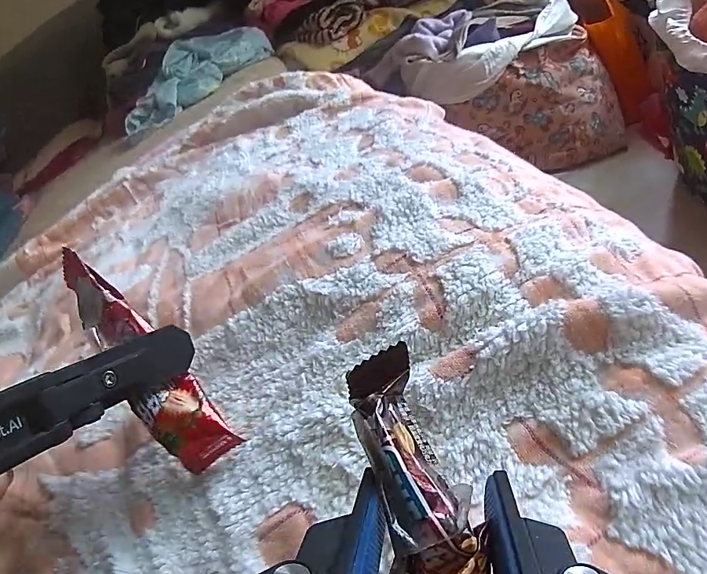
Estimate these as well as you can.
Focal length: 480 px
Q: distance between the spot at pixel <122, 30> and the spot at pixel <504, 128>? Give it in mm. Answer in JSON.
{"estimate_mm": 1289}
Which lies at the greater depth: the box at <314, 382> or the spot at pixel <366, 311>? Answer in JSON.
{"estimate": null}
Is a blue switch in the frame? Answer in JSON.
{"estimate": false}
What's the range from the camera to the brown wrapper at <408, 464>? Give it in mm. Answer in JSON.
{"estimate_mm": 104}
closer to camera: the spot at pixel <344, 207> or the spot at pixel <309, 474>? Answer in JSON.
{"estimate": "spot at pixel <309, 474>"}
